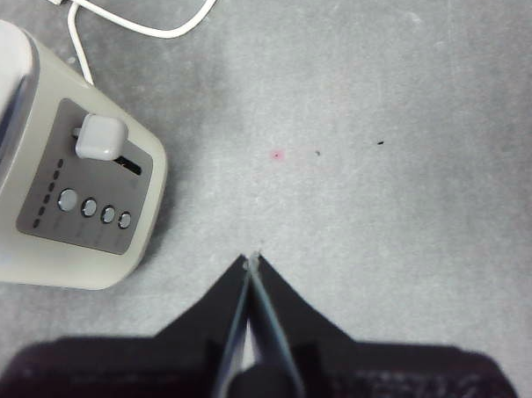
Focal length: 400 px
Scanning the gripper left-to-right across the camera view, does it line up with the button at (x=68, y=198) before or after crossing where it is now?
Before.

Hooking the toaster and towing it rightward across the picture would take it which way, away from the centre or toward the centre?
Toward the centre.

